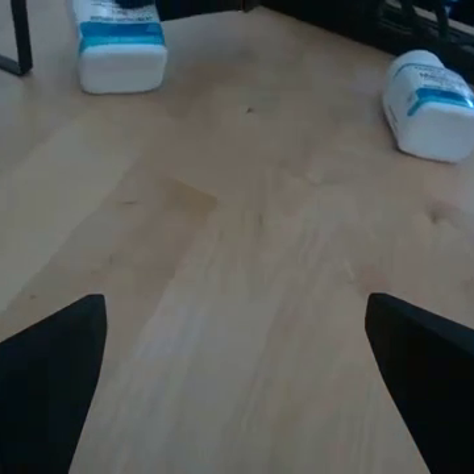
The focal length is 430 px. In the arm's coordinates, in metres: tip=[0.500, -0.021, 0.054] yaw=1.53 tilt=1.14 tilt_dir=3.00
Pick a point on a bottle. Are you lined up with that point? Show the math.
Bottle: pixel (435, 111)
Going straight down, the gripper lands at: (194, 405)
Offset right in the image ≈ 0.142 m
Offset up in the image ≈ 0.179 m
Image right, in the arm's axes = (cos(yaw), sin(yaw)) = (cos(1.53), sin(1.53)) = (0.041, 0.999)
Image up, in the arm's axes = (-sin(yaw), cos(yaw)) = (-0.999, 0.041)
Move = offset right × image right + offset up × image up = 0.142 × (0.041, 0.999) + 0.179 × (-0.999, 0.041) = (-0.173, 0.149) m
New position = tip + move = (0.500, -0.021) + (-0.173, 0.149) = (0.327, 0.128) m
Distance to move = √((-0.173)² + 0.149²) = 0.228 m
Lined up (within 0.02 m)? 0.228 ≥ 0.02, so no
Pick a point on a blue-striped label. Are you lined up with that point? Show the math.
Blue-striped label: pixel (100, 33)
Going straight down, the gripper lands at: (194, 405)
Offset right in the image ≈ -0.066 m
Offset up in the image ≈ 0.192 m
Image right, in the arm's axes = (cos(yaw), sin(yaw)) = (cos(1.53), sin(1.53)) = (0.041, 0.999)
Image up, in the arm's axes = (-sin(yaw), cos(yaw)) = (-0.999, 0.041)
Move = offset right × image right + offset up × image up = -0.066 × (0.041, 0.999) + 0.192 × (-0.999, 0.041) = (-0.195, -0.058) m
New position = tip + move = (0.500, -0.021) + (-0.195, -0.058) = (0.305, -0.079) m
Distance to move = √((-0.195)² + (-0.058)²) = 0.203 m
Lined up (within 0.02 m)? 0.203 ≥ 0.02, so no
